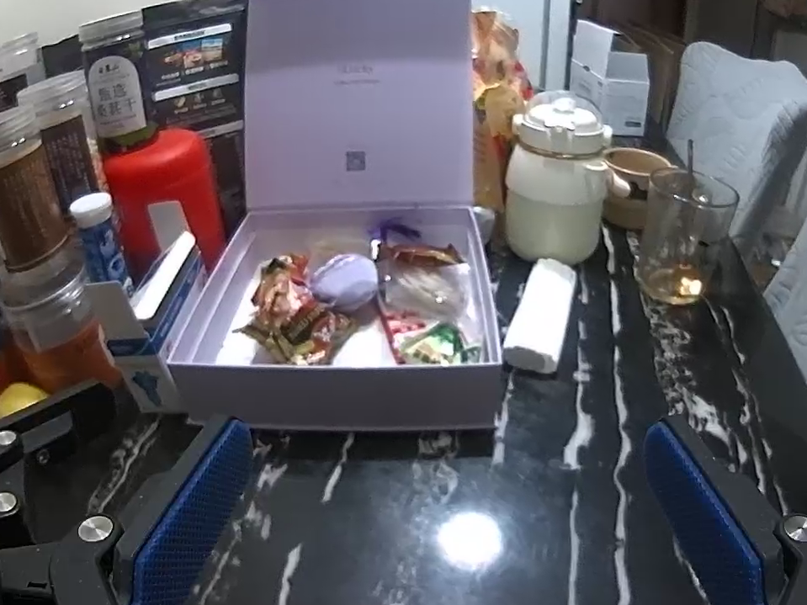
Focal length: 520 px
open gripper how much for the white rolled tissue pack?
A. 45 millimetres
B. 23 millimetres
C. 88 millimetres
D. 175 millimetres

A

Could you check which is nearer to the camera, the purple round soft pouch or the lilac gift box?
A. the lilac gift box
B. the purple round soft pouch

A

Depth to the cream jug, please.
A. 738 millimetres
B. 452 millimetres

B

From the camera, how far is the spoon?
A. 216 millimetres
B. 103 millimetres
C. 49 millimetres
D. 454 millimetres

D

